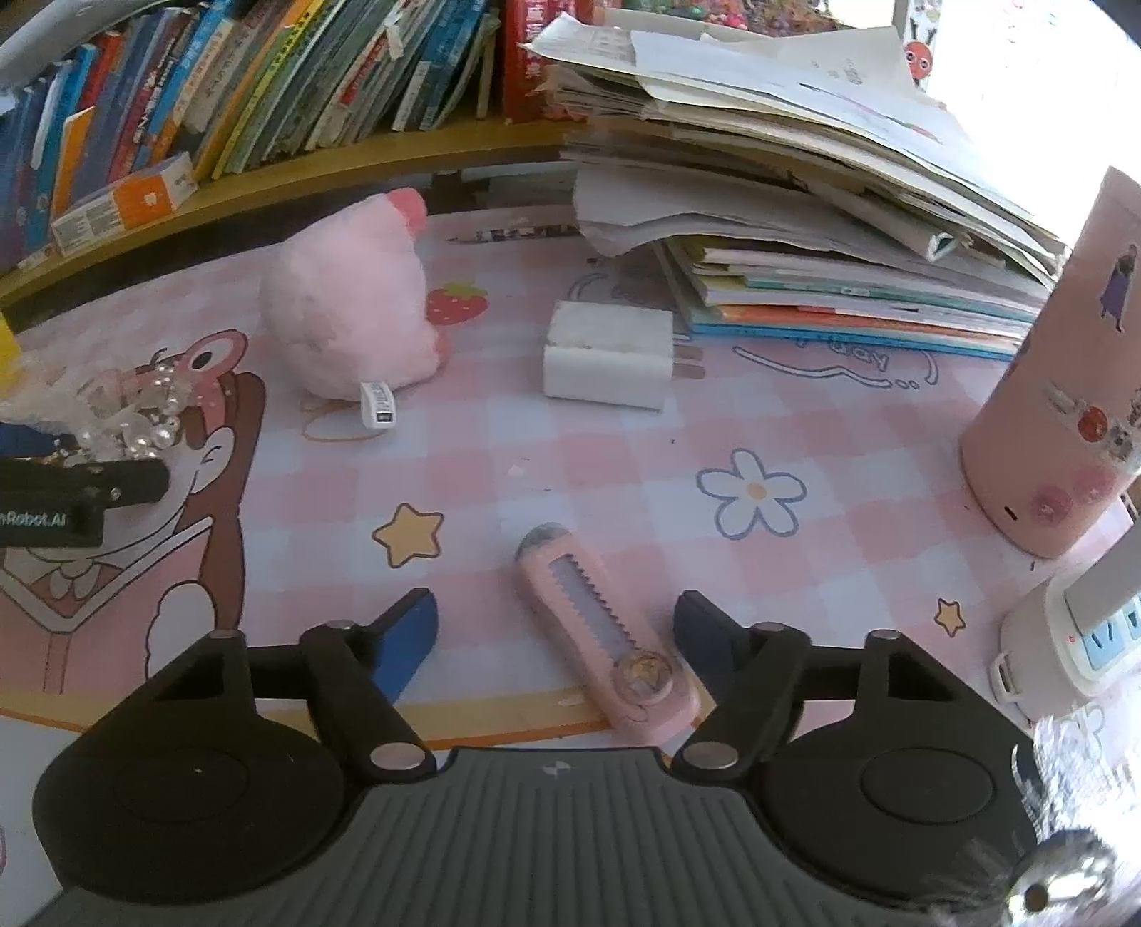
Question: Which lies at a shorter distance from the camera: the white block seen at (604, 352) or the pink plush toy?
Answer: the pink plush toy

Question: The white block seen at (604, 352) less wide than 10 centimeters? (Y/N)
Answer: Y

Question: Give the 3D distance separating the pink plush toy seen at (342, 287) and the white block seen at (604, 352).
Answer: 10.2 centimeters

